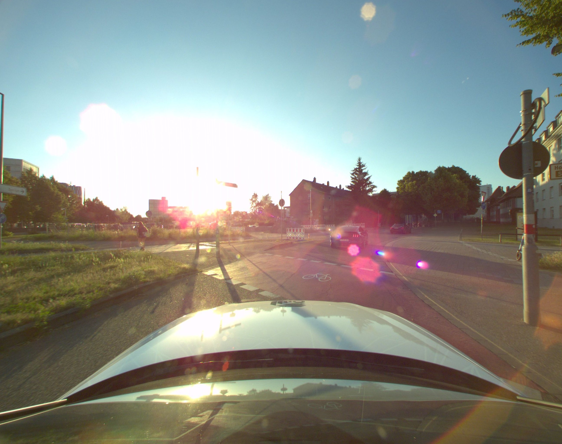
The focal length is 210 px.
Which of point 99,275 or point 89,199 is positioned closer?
point 99,275

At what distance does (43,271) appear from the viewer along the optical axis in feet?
20.5

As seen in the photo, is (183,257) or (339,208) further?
(339,208)

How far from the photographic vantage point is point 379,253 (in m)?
10.7

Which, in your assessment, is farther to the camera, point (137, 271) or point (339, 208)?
point (339, 208)

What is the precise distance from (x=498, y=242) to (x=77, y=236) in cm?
3684

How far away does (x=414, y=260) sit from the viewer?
27.5 ft

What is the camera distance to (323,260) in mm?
8617

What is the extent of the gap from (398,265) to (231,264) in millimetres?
6106

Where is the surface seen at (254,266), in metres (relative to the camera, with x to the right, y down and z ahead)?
(-1.09, 1.61, 7.55)

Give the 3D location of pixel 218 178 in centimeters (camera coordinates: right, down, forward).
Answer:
(-309, -194, 973)

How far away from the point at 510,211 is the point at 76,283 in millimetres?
82403

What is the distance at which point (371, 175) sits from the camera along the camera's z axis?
55260mm

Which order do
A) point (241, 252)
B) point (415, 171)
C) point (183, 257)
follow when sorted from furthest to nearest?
point (415, 171), point (241, 252), point (183, 257)

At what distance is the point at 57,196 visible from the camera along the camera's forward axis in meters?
46.1

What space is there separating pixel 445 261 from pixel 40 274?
13.0 metres

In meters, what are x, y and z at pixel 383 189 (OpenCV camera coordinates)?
(35.28, -10.96, 75.17)

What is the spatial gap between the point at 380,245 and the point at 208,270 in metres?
11.1

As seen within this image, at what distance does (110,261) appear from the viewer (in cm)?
723

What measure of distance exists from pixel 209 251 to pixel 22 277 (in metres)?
6.83

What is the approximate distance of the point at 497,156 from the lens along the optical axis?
3.46 meters

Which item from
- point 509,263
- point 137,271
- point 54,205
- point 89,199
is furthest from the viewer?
point 89,199

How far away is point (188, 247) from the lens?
14.2 metres
